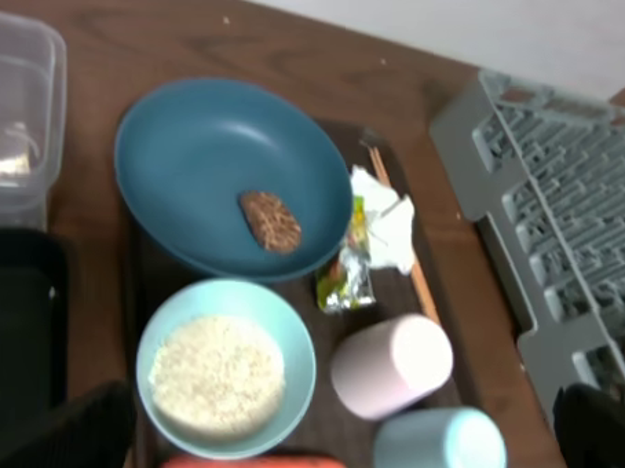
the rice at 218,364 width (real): 0.093 metres
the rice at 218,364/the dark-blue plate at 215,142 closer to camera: the rice
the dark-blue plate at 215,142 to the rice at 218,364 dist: 0.210 metres
